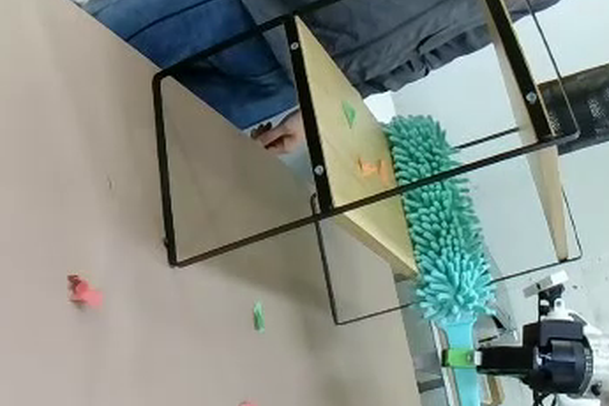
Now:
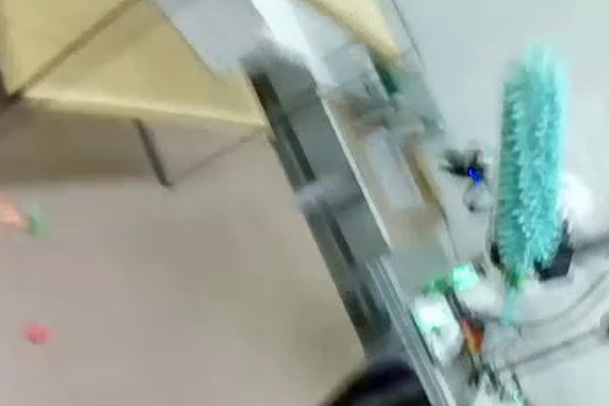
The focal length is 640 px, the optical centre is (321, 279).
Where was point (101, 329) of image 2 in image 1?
out of view
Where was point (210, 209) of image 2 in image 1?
[361, 355]
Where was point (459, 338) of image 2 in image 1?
out of view
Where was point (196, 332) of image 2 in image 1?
out of view
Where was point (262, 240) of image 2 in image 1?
[389, 395]
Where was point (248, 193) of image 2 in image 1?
[384, 351]
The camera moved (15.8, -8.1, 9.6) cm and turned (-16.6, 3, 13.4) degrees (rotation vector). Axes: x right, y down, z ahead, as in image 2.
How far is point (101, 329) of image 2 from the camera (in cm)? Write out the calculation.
In image 1: out of view, so can't triangulate
Estimated depth ≈ 60.3 cm
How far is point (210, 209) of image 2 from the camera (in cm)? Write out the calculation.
In image 1: (361, 355)
Lens distortion: small
Corrected for the turn = (361, 355) rotated by (16.6, -3, -13.4) degrees = (323, 162)
Parallax in x = 323 - 210 = 113 px
Pixels from centre = 323 - 321 = 2 px
Depth = (focal length * move right - pixels from centre * move ahead) / parallax = (640 * 15.8 - 2 * 9.6) / 113 = (10112 - 19.2) / 113 = 10092.8 / 113 = 89.3 cm
